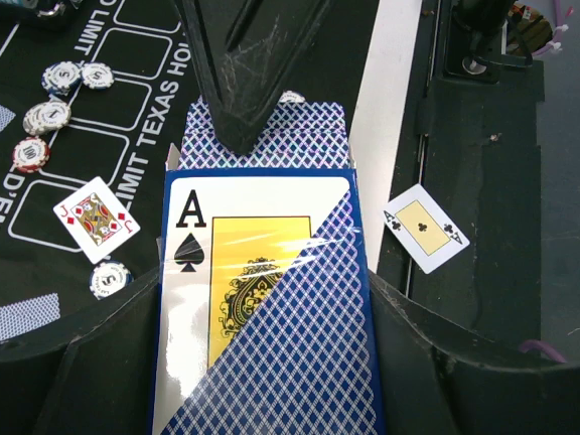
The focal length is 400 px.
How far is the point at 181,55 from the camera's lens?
0.519 m

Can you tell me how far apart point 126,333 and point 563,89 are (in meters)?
0.595

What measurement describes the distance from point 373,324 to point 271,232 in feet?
0.141

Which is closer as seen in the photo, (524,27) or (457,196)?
(457,196)

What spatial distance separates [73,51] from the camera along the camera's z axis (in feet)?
1.702

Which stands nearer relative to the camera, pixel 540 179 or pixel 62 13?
pixel 540 179

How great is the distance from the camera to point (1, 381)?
0.055 metres

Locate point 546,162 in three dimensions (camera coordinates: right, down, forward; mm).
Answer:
(301, -64, 470)

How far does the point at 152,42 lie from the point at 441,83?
380mm

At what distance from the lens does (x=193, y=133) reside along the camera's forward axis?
5.85 inches

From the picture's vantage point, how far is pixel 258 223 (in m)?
0.126

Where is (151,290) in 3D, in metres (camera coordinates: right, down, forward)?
(-0.041, 0.022, 0.116)

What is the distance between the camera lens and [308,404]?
0.341 ft

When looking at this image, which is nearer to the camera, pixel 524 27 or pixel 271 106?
pixel 271 106

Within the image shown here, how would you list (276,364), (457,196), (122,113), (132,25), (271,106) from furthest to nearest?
(132,25)
(122,113)
(457,196)
(271,106)
(276,364)

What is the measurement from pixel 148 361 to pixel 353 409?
60 millimetres

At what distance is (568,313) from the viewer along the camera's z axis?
1.332ft

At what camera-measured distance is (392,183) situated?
0.458m

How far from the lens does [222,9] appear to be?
0.131 metres

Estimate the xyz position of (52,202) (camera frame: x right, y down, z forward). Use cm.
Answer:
(-27.0, -1.7, 44.2)

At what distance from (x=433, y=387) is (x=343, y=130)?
0.102 meters

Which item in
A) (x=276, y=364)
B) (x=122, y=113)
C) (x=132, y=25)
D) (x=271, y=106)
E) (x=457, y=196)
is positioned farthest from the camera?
(x=132, y=25)
